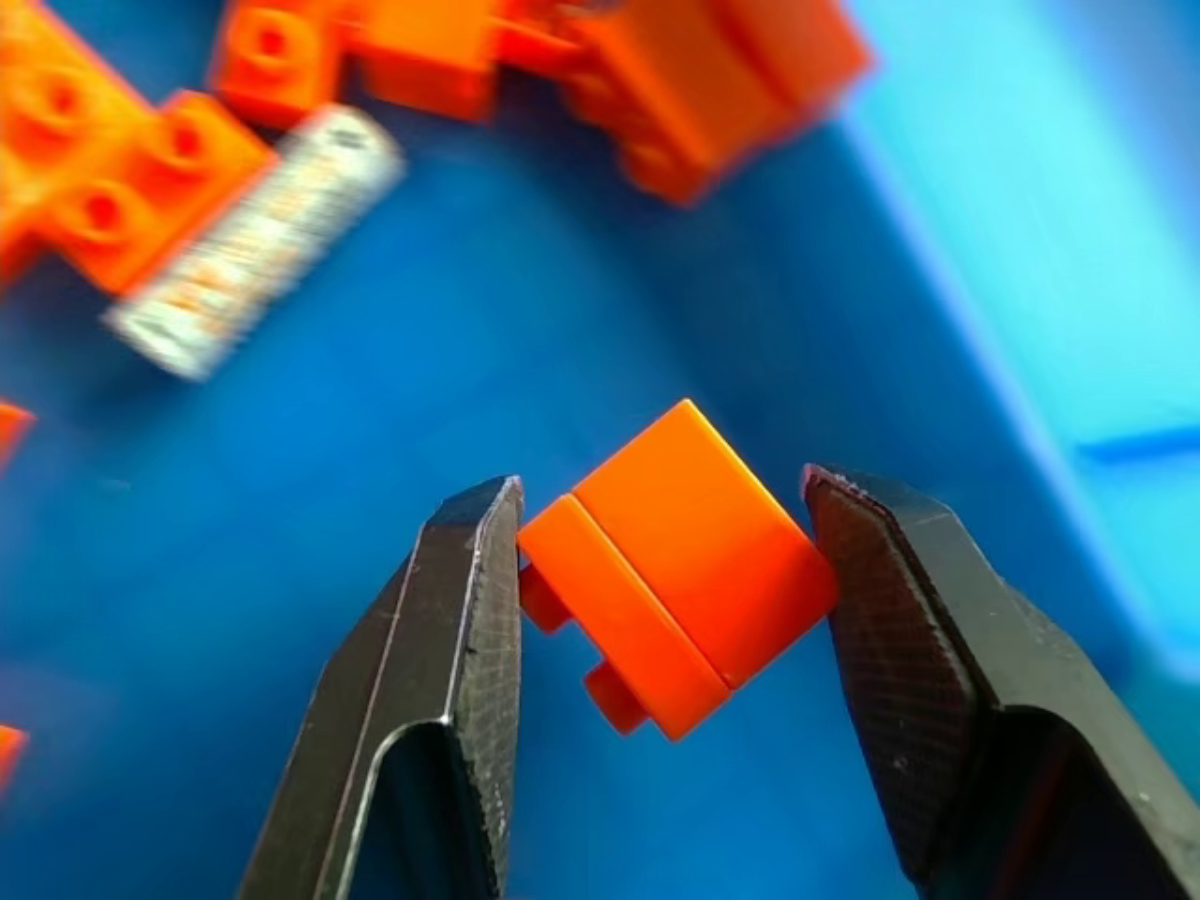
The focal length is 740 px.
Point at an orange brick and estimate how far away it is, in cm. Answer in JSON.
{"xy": [709, 542], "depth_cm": 9.3}
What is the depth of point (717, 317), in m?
0.137
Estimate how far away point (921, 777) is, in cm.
6.9
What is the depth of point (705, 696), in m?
0.090
